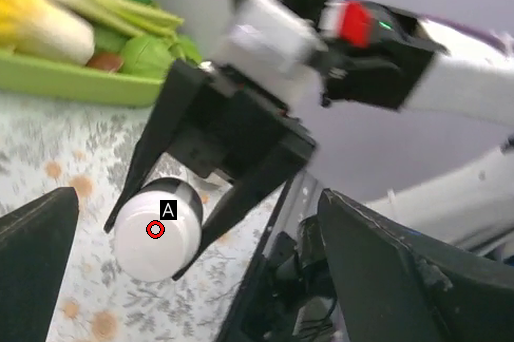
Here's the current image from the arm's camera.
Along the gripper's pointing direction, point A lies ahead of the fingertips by 0.023 m.
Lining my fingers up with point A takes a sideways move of 0.023 m left.
